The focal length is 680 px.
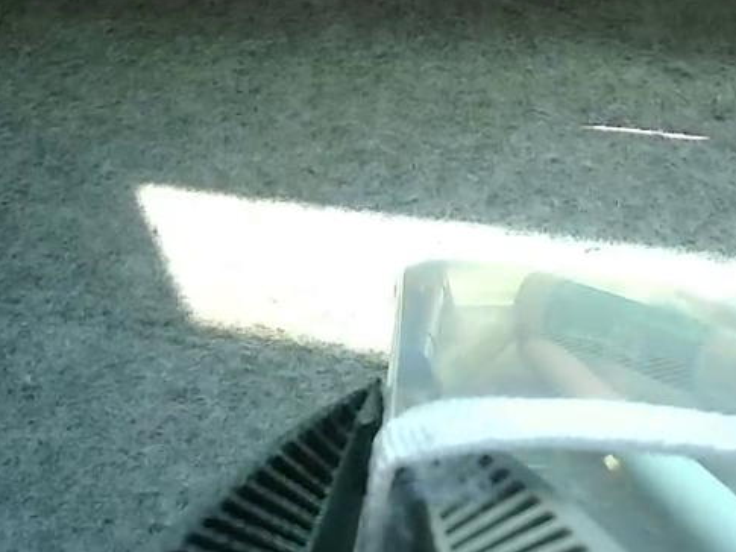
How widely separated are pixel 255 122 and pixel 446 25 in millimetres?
104

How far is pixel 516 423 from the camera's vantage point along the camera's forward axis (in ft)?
0.348

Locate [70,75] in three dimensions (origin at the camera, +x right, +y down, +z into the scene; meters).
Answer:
(-0.136, -0.092, 0.327)

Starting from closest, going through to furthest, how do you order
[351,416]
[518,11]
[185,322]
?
[351,416] < [185,322] < [518,11]

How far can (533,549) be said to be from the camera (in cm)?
9.0

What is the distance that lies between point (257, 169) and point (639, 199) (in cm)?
15.9

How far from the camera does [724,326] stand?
22.7 centimetres

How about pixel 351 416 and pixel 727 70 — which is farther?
pixel 727 70

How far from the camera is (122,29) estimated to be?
340mm

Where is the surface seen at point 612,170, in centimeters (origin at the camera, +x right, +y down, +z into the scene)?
(10.2, -4.4, 28.4)

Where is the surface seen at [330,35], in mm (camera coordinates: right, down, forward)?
(-18, -114, 331)

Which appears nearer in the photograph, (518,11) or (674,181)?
(674,181)

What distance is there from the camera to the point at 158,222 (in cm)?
28.4

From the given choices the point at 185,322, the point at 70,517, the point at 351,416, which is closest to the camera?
the point at 351,416

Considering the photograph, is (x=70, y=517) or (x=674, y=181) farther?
(x=674, y=181)

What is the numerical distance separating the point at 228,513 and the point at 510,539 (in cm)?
4.0

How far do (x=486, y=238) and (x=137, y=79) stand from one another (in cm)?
17.7

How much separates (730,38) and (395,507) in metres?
0.303

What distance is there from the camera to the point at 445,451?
104 millimetres

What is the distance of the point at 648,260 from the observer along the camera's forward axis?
26.2cm

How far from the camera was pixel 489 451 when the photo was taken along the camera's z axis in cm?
10.5

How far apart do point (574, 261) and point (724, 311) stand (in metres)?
0.056

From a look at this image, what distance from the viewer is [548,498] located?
9.9 centimetres
